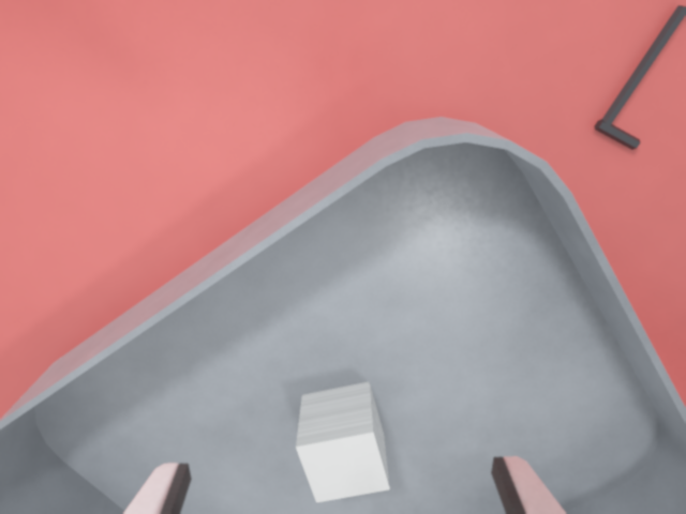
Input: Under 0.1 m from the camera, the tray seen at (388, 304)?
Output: Nope
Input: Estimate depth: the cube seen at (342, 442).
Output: 0.234 m
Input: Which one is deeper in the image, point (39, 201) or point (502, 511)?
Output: Point (502, 511)
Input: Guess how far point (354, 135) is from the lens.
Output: 0.218 m
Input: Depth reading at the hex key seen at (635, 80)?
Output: 0.204 m
